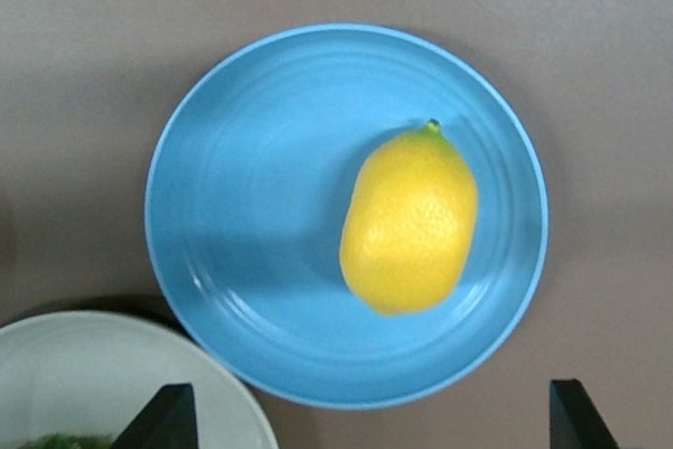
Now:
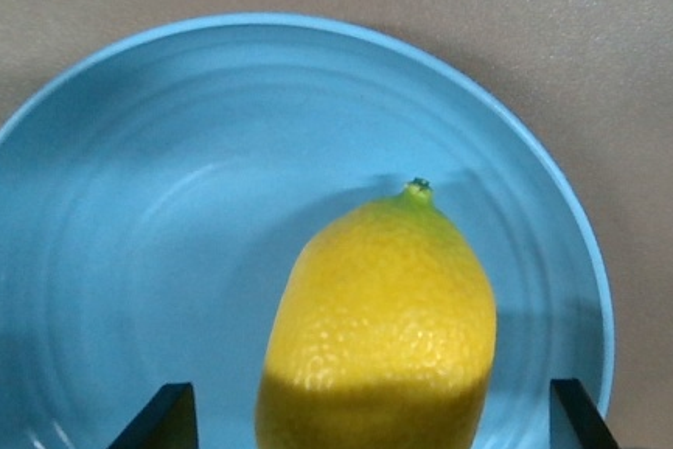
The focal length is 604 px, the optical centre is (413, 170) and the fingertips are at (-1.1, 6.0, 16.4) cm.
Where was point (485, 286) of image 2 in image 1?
[471, 179]
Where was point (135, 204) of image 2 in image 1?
[256, 139]
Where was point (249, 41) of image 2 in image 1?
[327, 39]
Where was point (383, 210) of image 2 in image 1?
[413, 136]
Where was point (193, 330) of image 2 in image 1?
[292, 215]
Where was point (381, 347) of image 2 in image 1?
[414, 206]
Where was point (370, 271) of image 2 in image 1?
[408, 166]
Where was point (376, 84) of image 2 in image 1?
[406, 64]
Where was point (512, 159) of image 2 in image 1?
[488, 110]
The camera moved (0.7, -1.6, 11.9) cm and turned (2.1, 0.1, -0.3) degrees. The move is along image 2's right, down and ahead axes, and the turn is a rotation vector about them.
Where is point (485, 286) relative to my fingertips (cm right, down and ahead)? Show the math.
Match in image 1: (471, 179)
Lens distortion: small
Without the rotation = (471, 179) rotated by (-2.1, -0.1, 0.3) degrees = (470, 201)
Shift in y = 201 − 286 = -85 px
Pixels from centre = 201 − 170 = 31 px
Depth = (focal length × move down − pixels from centre × move ahead) / shift = (604 × (-1.6) − 31 × 11.9) / (-85) = (-966.4 − 368.9) / (-85) = -1335.3 / (-85) = 15.7 cm
Right of the camera = (x − centre x) × depth / focal length = (485 − 413) × 15.7 / 604 = 1.9 cm
Down from the camera = (y − centre y) × depth / focal length = (286 − 170) × 15.7 / 604 = 3.0 cm
From the fingertips = (right, down, depth) − fingertips = (1.9, 3.0, 15.7) − (-1.1, 6.0, 16.4) = (3.0, -3.0, -0.7) cm
Between the fingers? no
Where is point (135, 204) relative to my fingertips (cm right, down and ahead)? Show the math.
Match in image 1: (256, 139)
Lens distortion: small
Without the rotation = (256, 139) rotated by (-2.1, -0.1, 0.3) degrees = (255, 160)
Shift in x = 255 − 135 = 120 px
Pixels from centre = 255 − 413 = -158 px
Depth = (focal length × move right − pixels from centre × move ahead) / shift = (604 × 0.7 − (-158) × 11.9) / 120 = (422.8 − (-1880.2)) / 120 = 2303 / 120 = 19.2 cm
Right of the camera = (x − centre x) × depth / focal length = (135 − 413) × 19.2 / 604 = -8.8 cm
Down from the camera = (y − centre y) × depth / focal length = (204 − 170) × 19.2 / 604 = 1.1 cm
From the fingertips = (right, down, depth) − fingertips = (-8.8, 1.1, 19.2) − (-1.1, 6.0, 16.4) = (-7.7, -4.9, 2.8) cm
Between the fingers? no
